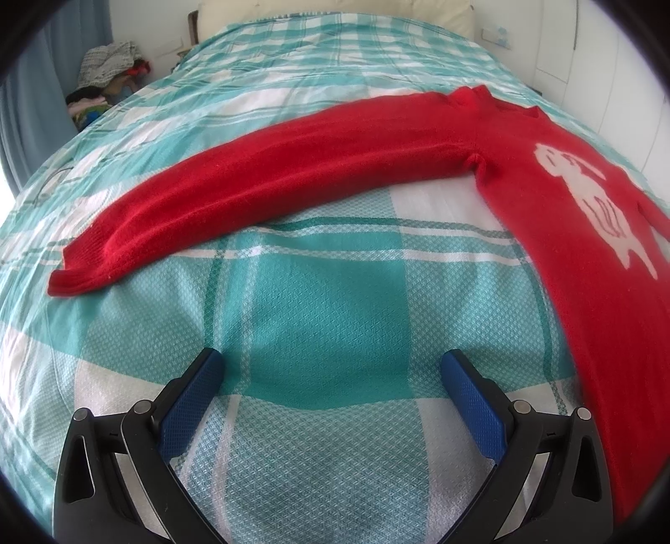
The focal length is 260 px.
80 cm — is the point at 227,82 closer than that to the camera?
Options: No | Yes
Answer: Yes
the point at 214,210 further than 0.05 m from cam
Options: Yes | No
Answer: Yes
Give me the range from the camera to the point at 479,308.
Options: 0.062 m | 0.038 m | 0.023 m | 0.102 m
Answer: 0.102 m
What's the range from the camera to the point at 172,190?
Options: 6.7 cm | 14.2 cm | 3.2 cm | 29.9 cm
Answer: 14.2 cm
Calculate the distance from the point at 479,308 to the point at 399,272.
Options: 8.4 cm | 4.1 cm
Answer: 4.1 cm
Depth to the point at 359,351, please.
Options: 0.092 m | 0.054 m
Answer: 0.092 m
